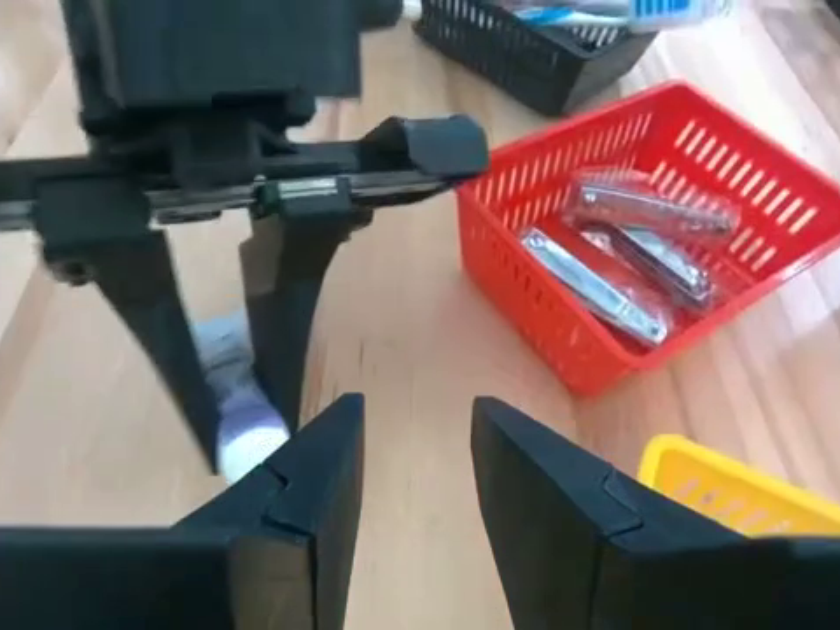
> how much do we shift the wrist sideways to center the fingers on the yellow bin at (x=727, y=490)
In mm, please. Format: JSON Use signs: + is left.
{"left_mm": -98}
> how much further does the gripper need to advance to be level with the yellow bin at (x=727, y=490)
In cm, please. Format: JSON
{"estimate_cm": 4.9}
